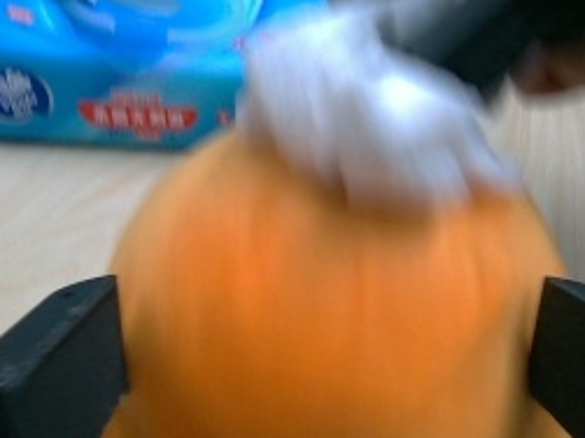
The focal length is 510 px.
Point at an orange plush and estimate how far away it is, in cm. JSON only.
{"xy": [332, 425], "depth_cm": 8.0}
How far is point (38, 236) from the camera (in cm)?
22.7
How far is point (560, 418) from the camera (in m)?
0.088
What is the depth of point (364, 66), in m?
0.085
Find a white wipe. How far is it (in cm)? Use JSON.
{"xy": [362, 115], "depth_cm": 8.3}
